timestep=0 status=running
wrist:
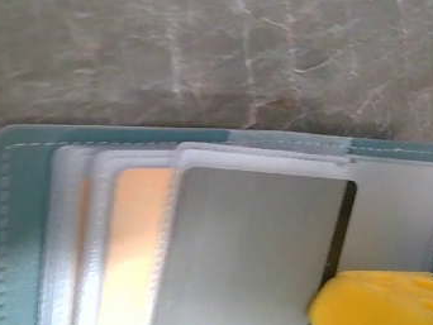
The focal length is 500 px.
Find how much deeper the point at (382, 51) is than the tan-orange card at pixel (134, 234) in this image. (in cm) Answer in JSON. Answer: {"answer_cm": 4.1}
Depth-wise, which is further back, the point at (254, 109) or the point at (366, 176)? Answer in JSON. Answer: {"answer": "point at (366, 176)"}
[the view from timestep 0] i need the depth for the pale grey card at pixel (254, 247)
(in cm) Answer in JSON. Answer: {"answer_cm": 13.7}
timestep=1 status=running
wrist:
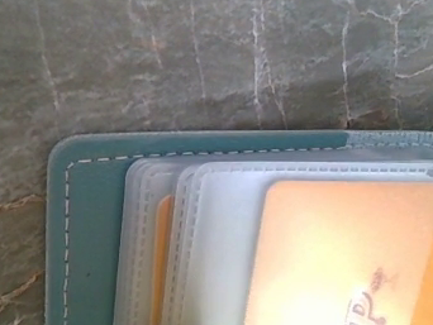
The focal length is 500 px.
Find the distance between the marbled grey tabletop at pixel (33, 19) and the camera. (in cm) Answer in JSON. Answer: {"answer_cm": 6.8}
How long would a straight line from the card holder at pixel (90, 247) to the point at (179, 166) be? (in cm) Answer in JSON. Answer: {"answer_cm": 2.1}
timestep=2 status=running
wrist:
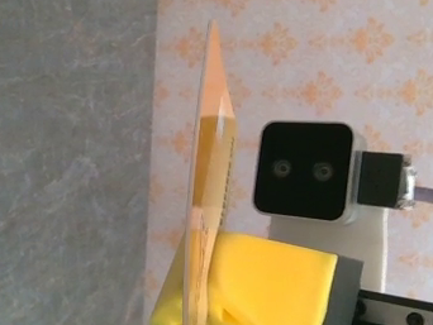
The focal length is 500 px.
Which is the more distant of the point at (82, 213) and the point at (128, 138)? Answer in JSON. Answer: {"answer": "point at (128, 138)"}
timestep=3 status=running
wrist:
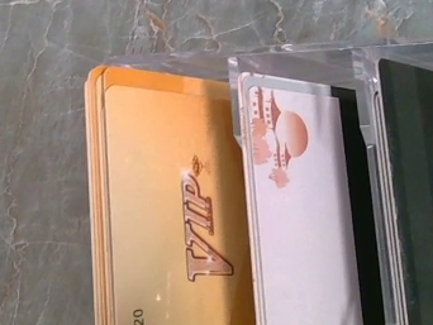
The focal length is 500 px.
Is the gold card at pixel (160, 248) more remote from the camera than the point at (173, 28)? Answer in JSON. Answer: {"answer": false}
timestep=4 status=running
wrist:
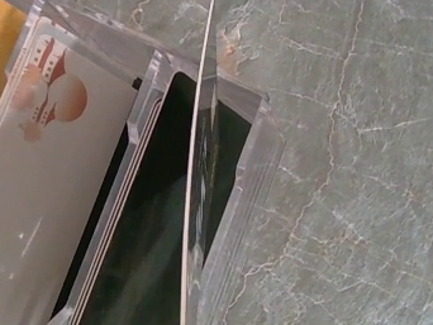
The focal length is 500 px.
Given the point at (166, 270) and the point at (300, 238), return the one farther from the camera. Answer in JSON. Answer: {"answer": "point at (300, 238)"}
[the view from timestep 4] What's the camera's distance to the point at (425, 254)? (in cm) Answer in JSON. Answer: {"answer_cm": 19.1}
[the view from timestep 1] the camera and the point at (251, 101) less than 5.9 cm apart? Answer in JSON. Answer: {"answer": false}
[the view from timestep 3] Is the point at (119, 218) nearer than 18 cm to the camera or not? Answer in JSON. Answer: {"answer": true}
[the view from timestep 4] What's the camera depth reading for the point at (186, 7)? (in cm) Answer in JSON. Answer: {"answer_cm": 18.9}
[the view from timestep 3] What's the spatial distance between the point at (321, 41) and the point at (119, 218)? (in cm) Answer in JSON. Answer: {"answer_cm": 11.1}
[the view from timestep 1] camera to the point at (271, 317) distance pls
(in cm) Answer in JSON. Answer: {"answer_cm": 9.6}
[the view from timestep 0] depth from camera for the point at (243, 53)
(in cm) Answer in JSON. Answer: {"answer_cm": 12.7}
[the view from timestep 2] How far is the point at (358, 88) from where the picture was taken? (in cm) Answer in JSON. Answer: {"answer_cm": 66.6}
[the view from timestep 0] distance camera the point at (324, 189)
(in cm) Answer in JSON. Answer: {"answer_cm": 14.8}
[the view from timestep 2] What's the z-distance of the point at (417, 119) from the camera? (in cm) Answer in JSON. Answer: {"answer_cm": 64.3}
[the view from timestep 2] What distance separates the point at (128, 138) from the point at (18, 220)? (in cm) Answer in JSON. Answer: {"answer_cm": 22.6}
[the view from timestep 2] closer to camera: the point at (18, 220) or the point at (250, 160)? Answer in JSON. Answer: {"answer": "point at (18, 220)"}
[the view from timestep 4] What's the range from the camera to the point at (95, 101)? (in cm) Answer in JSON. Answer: {"answer_cm": 13.3}
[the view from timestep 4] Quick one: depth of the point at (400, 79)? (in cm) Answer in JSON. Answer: {"answer_cm": 19.7}
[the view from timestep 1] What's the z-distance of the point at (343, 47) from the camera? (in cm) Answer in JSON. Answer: {"answer_cm": 10.1}
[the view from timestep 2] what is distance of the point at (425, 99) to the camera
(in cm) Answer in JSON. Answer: {"answer_cm": 64.3}
